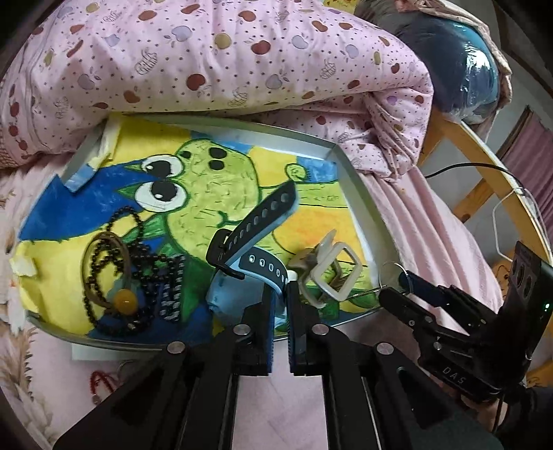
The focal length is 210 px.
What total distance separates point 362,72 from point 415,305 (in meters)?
0.268

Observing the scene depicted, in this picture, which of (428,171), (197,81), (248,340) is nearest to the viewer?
(248,340)

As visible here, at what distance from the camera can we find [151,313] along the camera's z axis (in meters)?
0.127

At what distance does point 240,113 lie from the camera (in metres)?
0.236

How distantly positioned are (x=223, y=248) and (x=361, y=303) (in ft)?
0.524

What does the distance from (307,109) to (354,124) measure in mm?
104

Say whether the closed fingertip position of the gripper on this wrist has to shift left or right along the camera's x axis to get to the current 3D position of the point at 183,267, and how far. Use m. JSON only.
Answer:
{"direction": "left", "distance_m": 0.076}

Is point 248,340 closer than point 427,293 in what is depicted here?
Yes

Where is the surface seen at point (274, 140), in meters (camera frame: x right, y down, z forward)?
(-0.004, -0.131, 0.281)

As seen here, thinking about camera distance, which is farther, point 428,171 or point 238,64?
point 428,171

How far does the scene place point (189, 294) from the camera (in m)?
0.148

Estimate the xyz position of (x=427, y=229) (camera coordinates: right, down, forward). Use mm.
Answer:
(262, -7, 304)

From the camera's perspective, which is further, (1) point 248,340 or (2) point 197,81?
(2) point 197,81

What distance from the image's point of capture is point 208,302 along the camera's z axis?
12.8 centimetres

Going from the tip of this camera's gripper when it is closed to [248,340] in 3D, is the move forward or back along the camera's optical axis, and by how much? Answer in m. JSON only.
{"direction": "back", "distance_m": 0.058}

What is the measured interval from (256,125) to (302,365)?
0.907 feet

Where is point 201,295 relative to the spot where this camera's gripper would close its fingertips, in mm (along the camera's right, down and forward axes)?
(-58, 13, 21)

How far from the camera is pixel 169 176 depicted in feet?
0.667

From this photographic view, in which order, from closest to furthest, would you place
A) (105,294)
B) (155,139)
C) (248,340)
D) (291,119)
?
1. (248,340)
2. (105,294)
3. (155,139)
4. (291,119)

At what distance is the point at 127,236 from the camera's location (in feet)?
0.496

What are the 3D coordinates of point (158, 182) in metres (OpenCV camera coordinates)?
(-0.125, -0.053, 0.193)

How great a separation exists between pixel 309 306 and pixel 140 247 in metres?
0.141

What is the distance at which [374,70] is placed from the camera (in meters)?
0.197

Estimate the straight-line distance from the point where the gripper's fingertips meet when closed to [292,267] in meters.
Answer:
0.056

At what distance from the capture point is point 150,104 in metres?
0.157

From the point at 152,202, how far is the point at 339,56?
0.845 feet

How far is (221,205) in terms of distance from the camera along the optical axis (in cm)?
20.6
